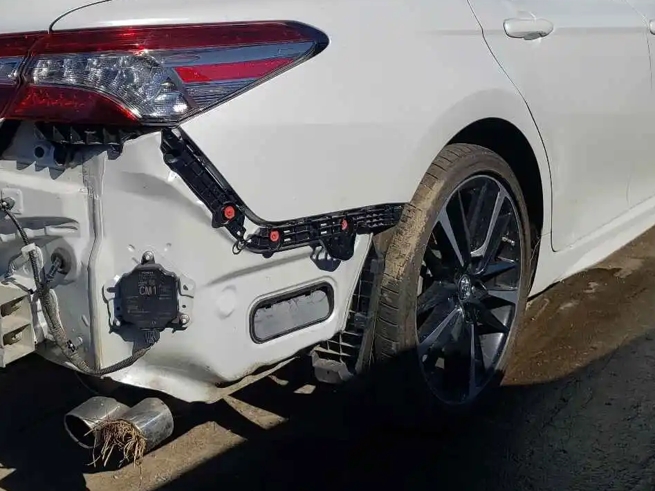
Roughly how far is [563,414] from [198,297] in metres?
1.57

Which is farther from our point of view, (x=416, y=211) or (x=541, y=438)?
(x=541, y=438)

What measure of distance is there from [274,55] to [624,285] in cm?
266

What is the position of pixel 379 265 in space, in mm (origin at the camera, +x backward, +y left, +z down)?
(-2216, -129, 51)

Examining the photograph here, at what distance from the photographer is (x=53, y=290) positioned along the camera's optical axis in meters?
1.82

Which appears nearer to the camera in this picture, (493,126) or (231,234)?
(231,234)

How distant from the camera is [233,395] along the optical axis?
3002 mm

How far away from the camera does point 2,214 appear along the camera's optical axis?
1.82m

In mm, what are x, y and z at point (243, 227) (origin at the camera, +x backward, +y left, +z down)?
(-1837, 181, -39)

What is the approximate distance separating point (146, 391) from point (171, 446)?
811 millimetres

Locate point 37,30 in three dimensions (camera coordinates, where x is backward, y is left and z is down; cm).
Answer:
(-173, 60, -45)

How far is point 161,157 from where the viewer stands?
172 centimetres

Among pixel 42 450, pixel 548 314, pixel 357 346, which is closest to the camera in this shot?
pixel 357 346

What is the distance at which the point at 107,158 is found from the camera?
173 cm

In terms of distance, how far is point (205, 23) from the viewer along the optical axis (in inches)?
70.4

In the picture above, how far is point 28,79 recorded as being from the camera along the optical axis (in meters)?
1.73

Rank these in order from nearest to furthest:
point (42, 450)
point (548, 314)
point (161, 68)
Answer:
point (161, 68)
point (42, 450)
point (548, 314)

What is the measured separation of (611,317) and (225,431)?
175 centimetres

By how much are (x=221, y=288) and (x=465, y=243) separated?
1.08 meters

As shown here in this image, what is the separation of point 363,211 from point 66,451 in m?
1.32

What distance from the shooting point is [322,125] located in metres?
1.94

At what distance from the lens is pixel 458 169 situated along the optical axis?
2452mm

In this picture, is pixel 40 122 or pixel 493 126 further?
pixel 493 126
